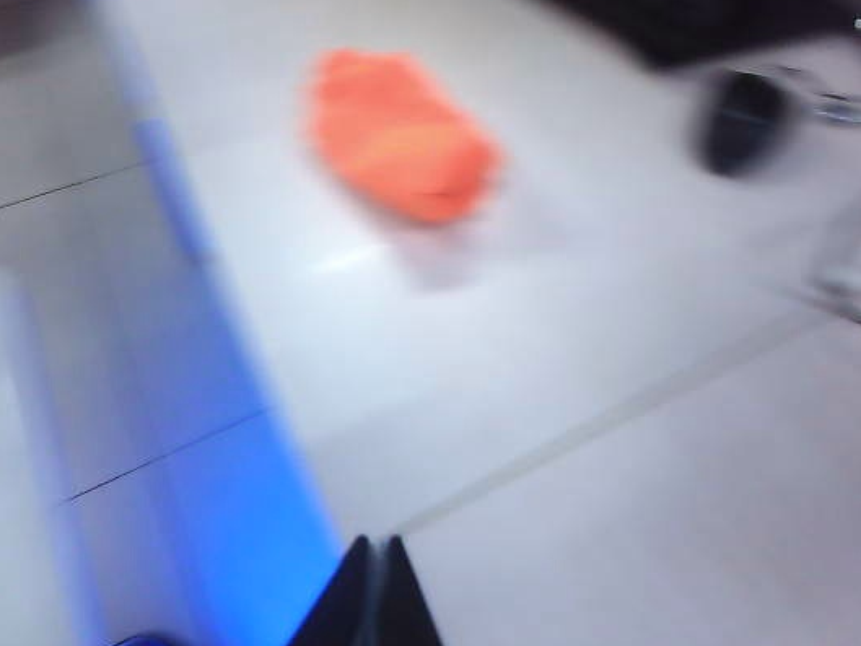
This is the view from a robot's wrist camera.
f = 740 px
For my lab report, what is the width of the orange rag? Reply in plain English.

Just about 3.5 inches.

